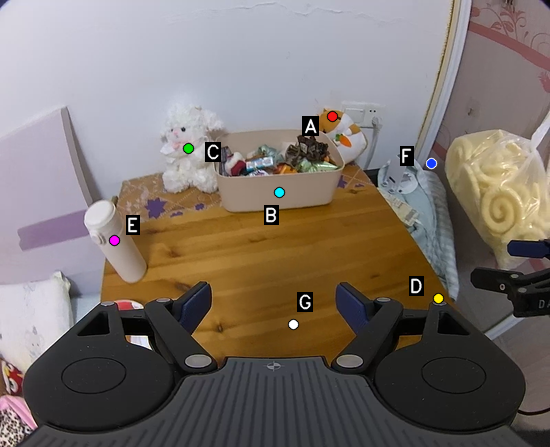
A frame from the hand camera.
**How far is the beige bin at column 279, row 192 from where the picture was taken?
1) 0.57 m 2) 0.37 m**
1) 0.57 m

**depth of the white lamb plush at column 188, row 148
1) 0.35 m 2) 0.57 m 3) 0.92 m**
2) 0.57 m

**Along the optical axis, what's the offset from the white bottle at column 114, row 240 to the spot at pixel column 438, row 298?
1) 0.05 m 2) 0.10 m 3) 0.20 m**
2) 0.10 m

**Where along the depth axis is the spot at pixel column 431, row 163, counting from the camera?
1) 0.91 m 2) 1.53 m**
1) 0.91 m

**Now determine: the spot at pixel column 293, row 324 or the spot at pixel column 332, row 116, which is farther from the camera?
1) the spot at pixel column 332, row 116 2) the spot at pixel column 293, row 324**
1) the spot at pixel column 332, row 116

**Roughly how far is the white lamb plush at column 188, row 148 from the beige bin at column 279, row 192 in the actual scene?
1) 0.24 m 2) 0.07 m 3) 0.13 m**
1) 0.24 m

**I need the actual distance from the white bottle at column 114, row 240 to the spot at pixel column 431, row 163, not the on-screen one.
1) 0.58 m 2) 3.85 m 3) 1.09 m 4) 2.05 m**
3) 1.09 m

